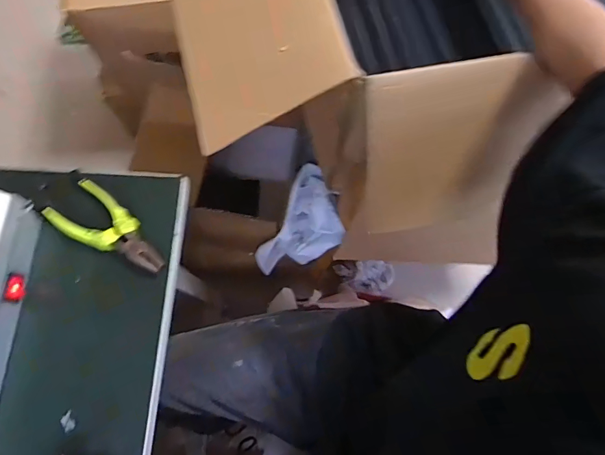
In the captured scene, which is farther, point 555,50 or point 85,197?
point 85,197

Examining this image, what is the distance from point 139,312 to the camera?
437 mm

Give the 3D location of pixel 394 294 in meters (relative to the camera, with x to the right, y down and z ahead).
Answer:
(0.253, 0.185, 1.112)

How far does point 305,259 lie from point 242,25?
0.428m

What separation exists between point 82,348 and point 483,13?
619 mm

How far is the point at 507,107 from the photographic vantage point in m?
0.470

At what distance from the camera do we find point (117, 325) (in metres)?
0.441

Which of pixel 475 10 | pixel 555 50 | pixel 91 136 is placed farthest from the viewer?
pixel 91 136

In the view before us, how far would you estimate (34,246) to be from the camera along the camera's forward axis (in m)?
0.448

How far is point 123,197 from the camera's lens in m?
0.458

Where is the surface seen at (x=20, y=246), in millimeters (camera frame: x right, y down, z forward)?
(-304, 20, 435)

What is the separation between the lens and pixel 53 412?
418 mm

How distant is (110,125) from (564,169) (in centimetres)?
157.5

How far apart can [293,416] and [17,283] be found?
36.7 cm

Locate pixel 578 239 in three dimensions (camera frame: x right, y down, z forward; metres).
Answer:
(0.153, 0.007, 0.224)

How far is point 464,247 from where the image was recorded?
72.8cm

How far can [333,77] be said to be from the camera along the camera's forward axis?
393 mm

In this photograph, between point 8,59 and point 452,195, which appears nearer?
point 452,195

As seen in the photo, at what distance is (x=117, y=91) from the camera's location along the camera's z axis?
38.85 inches

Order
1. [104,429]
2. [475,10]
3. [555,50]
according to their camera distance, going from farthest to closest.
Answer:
[475,10] > [104,429] > [555,50]

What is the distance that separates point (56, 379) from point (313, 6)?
0.474 metres

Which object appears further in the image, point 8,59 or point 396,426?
point 8,59

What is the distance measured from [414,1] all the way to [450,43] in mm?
75
